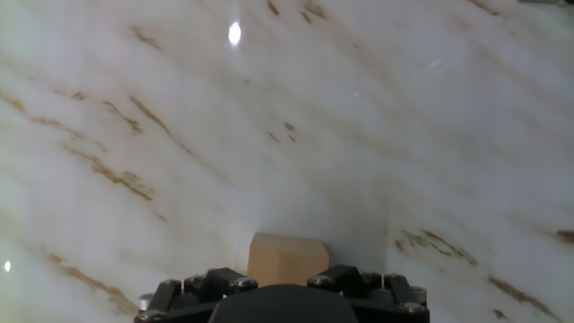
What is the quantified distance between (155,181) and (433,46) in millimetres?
277

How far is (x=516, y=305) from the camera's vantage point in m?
0.362

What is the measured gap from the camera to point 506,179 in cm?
36.5

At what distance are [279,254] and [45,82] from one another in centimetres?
25.4

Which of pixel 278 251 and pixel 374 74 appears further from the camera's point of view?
pixel 374 74

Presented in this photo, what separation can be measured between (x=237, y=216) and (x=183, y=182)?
0.184 ft

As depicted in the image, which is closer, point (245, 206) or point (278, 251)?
point (278, 251)

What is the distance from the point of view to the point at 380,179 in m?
0.362

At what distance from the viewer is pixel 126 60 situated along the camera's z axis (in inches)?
14.13

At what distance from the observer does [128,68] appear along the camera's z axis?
0.359m

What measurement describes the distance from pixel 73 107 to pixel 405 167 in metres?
0.298

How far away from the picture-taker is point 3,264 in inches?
13.77

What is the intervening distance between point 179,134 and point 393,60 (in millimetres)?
202

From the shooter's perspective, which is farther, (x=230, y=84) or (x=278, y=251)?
(x=230, y=84)

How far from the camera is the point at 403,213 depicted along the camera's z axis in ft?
1.186

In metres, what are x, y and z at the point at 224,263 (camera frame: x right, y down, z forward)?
(-0.057, 0.092, 0.355)

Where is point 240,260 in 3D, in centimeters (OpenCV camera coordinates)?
(-4.3, 9.0, 35.6)

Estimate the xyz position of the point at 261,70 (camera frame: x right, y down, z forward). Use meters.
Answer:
(-0.025, -0.078, 0.362)

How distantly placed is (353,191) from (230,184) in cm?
11.0

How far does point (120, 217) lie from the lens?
1.161 ft

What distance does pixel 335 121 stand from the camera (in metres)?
0.363
